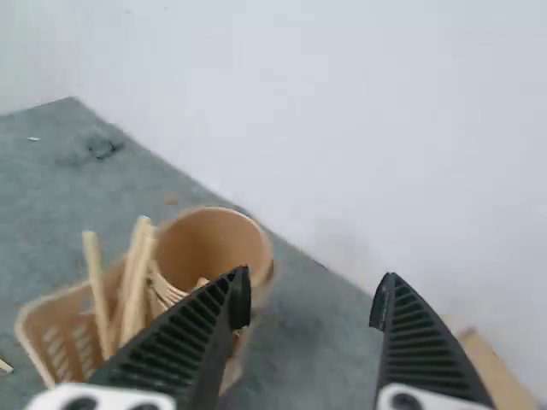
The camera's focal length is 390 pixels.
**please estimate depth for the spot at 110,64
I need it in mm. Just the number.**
568

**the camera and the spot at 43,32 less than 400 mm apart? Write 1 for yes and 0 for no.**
0

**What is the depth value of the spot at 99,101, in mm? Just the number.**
626

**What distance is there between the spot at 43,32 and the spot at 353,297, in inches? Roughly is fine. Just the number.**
25

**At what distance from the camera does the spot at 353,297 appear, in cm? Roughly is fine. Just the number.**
45

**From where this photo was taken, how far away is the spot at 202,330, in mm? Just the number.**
98

